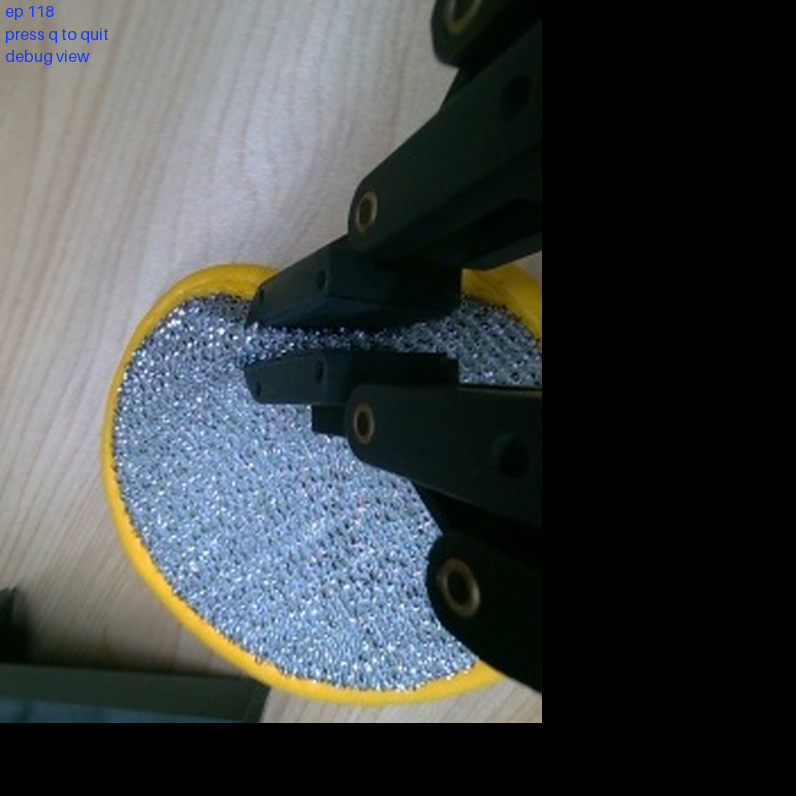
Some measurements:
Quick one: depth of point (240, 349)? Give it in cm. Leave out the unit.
10.6
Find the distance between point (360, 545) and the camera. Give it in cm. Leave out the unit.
9.6
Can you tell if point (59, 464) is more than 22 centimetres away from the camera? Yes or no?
No
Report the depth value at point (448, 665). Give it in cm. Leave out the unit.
9.3
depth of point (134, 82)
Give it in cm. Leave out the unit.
14.1
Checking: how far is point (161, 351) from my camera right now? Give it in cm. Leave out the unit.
11.1
